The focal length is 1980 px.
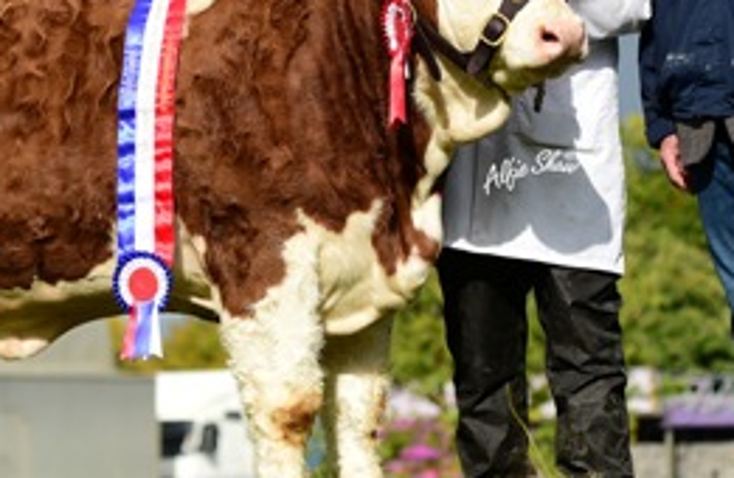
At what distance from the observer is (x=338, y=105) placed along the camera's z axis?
21.2 ft

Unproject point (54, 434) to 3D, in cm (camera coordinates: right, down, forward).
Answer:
(-550, 344, 3502)

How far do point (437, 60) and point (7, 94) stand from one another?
1.45 metres

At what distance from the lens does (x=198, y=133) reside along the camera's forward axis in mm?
6412

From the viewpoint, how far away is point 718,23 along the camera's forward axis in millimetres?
6890

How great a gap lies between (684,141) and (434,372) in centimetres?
2830

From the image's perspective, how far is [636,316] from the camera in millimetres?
39709

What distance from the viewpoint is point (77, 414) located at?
1390 inches

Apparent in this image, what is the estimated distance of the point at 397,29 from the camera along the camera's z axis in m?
6.46

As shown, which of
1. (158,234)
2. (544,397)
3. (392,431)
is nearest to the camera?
(158,234)

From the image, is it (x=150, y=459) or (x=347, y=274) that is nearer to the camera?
(x=347, y=274)

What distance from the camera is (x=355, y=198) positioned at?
6426 millimetres

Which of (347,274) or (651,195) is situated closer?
(347,274)

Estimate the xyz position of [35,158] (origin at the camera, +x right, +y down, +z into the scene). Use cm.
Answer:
(-111, -27, 659)

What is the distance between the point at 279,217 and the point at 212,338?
6662 centimetres

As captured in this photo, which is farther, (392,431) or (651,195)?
(651,195)

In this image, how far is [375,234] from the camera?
6.49m

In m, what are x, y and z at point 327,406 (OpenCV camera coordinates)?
(-0.14, 0.58, 6.88)

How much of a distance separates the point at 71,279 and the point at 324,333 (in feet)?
2.94

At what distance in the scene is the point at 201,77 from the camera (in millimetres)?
6465

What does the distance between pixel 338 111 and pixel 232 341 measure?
32.5 inches

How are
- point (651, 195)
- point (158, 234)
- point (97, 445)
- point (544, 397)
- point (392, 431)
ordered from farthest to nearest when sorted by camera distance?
1. point (651, 195)
2. point (97, 445)
3. point (392, 431)
4. point (544, 397)
5. point (158, 234)

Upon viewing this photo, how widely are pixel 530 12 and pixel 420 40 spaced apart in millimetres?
497
